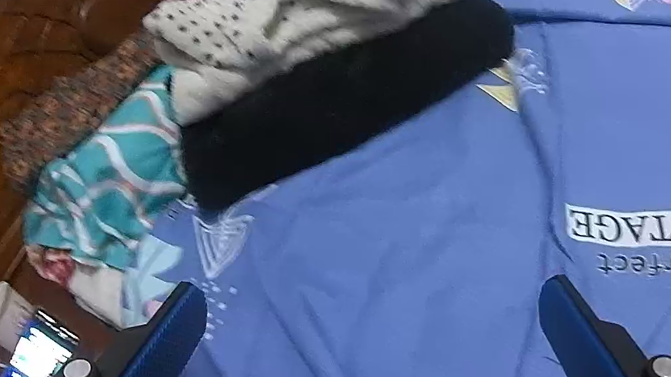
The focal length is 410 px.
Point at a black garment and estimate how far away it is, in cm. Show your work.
Pixel: (343, 98)
Edge pixels: (326, 53), (366, 141)
Apparent size = √((366 − 326)² + (141 − 53)²) = 97 px
True size ≈ 11.6 cm
Depth = focal length × true size / apparent size = 410 × 11.6 / 97 = 49.0 cm
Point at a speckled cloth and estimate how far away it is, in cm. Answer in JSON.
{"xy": [54, 124], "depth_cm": 53.3}
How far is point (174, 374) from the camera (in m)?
0.086
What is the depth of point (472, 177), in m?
0.385
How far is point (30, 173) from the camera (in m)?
0.491
